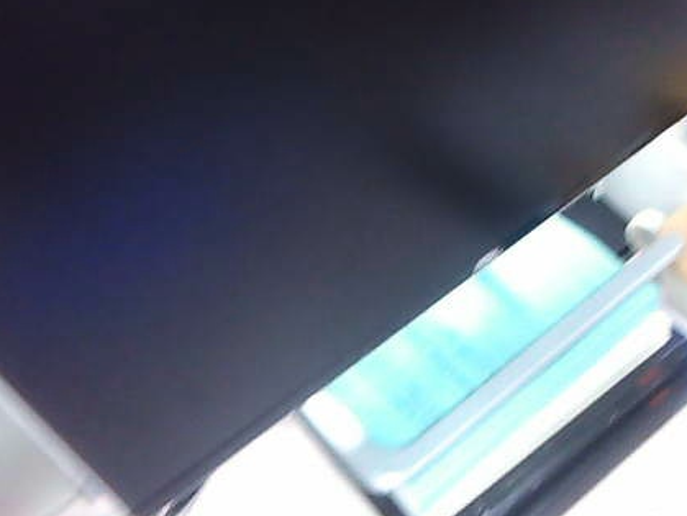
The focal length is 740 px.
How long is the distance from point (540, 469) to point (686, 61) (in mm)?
314

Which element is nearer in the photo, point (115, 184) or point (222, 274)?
point (115, 184)

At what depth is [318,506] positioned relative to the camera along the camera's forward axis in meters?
0.60

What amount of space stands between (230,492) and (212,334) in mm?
291

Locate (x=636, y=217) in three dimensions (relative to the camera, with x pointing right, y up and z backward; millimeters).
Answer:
(269, 38, -660)

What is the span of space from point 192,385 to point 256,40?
0.588 feet

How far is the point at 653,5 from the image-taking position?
17.81 inches

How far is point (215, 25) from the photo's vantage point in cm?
29.3

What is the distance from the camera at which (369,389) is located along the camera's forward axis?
54.5 cm

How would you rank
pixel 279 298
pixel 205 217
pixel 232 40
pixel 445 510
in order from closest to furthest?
pixel 232 40 < pixel 205 217 < pixel 279 298 < pixel 445 510

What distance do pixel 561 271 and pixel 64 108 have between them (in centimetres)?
41.3

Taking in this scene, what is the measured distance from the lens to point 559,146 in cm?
47.6

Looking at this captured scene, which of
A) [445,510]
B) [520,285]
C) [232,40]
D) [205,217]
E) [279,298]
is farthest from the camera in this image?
[520,285]

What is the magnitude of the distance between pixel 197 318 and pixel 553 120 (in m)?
0.25

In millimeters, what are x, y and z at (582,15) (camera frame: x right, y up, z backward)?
(137, 140, -417)

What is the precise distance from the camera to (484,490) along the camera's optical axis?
0.52 m

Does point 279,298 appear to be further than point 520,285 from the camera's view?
No

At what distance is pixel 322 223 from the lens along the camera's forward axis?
0.38 meters

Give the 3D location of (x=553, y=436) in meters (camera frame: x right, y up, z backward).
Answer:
(0.156, -0.134, -0.542)

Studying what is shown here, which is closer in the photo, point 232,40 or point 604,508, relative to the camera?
point 232,40

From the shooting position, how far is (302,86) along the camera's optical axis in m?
0.33

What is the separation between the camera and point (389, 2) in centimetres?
33.3

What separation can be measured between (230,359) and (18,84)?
0.588ft
